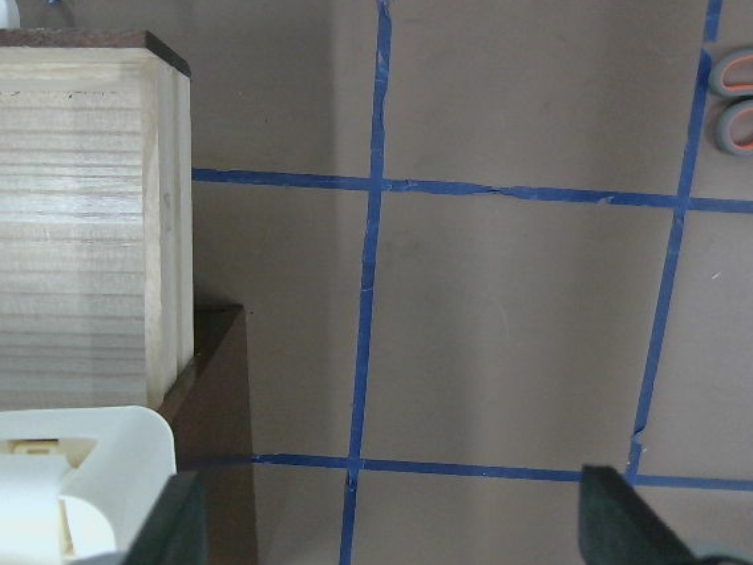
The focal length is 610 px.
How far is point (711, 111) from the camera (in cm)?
46.2
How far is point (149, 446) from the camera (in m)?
0.27
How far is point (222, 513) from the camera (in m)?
0.41
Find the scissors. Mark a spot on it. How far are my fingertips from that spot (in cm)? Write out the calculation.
Where the fingertips would meet: pixel (387, 487), depth ≈ 16.0 cm
Scissors: pixel (739, 73), depth ≈ 45.6 cm
Forward = object depth - fingertip depth = 45.6 - 16.0 = 29.6 cm
Right of the fingertips ≈ 28.2 cm
Down from the fingertips ≈ -19.6 cm
Straight-line distance = sqrt(forward^2 + right^2 + down^2) = sqrt(29.6^2 + 28.2^2 + (-19.6)^2) = 45.3 cm
